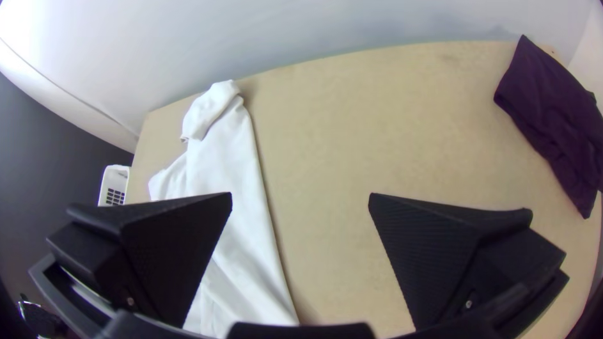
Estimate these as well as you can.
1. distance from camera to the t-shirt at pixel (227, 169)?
roughly 38.0 cm
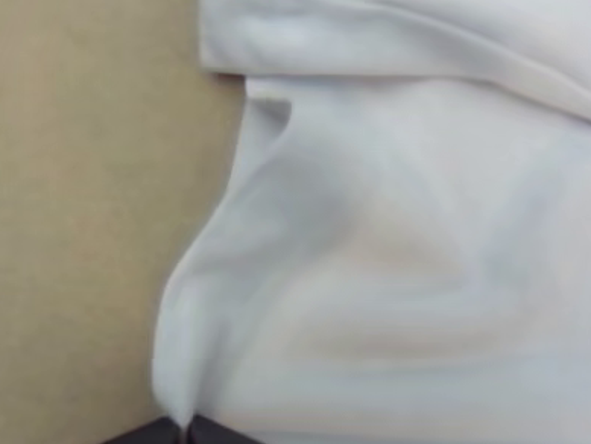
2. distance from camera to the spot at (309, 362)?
roughly 12.8 cm
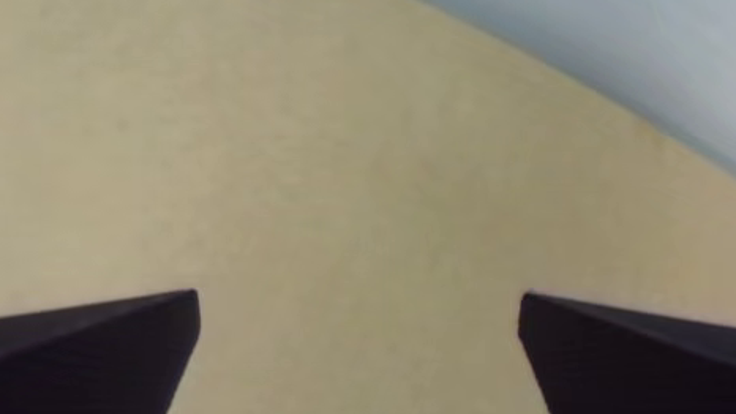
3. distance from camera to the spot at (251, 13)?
roughly 37.6 cm
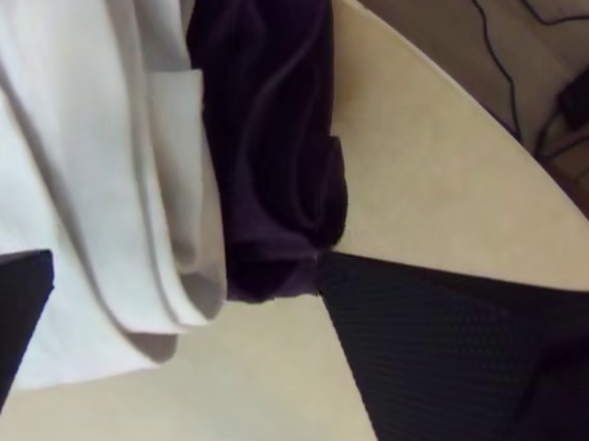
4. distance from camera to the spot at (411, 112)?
roughly 16.5 cm
